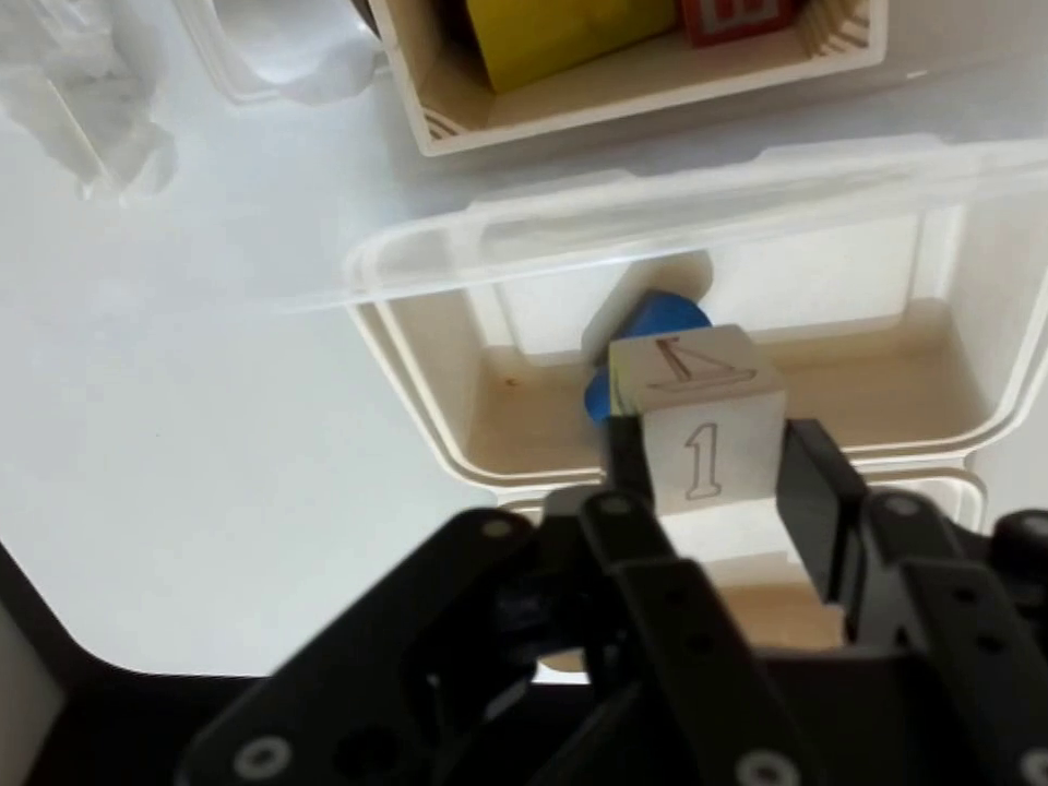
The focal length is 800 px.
Prompt: What's the grasp width for the pale wooden cube in inches? Answer in a sentence.
Response: I'd estimate 1.1 inches.

Prompt: Can you tell how far the pale wooden cube is from the camera in inches? Tell me briefly.
Response: 6.4 inches or so.

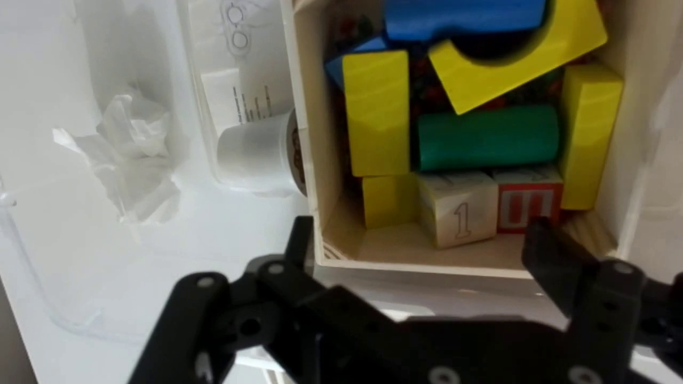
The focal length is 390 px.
Prompt: What's the grasp width for the green cylinder in inches? Answer in a sentence.
Response: I'd estimate 1.0 inches.

Prompt: Can you tell how far the yellow block located at column 375, row 71 is from the camera in inches? Tell me briefly.
Response: 7.0 inches or so.

